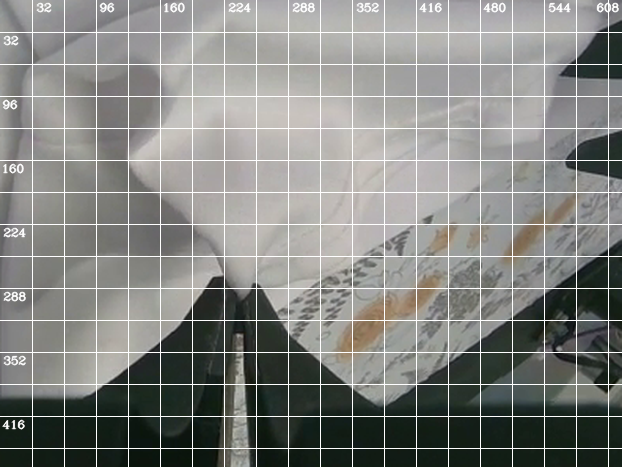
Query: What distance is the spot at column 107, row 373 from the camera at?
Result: 0.172 meters
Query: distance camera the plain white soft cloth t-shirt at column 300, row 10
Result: 0.130 meters
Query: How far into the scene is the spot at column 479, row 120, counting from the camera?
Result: 0.205 meters
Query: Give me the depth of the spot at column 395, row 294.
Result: 0.307 meters
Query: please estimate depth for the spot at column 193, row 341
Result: 0.100 meters
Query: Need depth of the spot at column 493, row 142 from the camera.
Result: 0.215 meters
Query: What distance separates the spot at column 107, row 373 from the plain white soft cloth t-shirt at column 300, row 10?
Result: 0.112 meters
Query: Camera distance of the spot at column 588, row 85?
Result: 0.313 meters
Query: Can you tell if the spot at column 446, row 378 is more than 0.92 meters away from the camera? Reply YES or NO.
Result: NO
